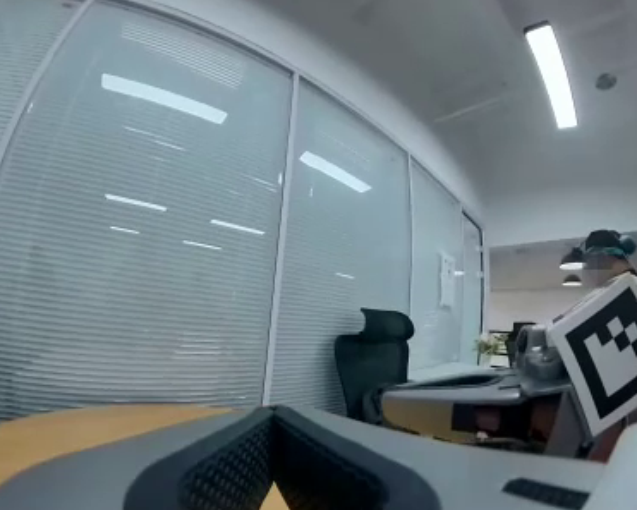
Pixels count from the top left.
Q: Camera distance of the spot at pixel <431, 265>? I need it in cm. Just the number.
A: 207.4
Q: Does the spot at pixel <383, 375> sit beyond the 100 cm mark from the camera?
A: Yes.
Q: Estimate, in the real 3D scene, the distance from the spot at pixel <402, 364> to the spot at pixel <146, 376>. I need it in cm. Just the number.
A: 125.7
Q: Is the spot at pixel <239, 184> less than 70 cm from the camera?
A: No.
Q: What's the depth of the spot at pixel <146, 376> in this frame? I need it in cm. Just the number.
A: 68.0
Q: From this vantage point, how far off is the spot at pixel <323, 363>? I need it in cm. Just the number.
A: 117.6
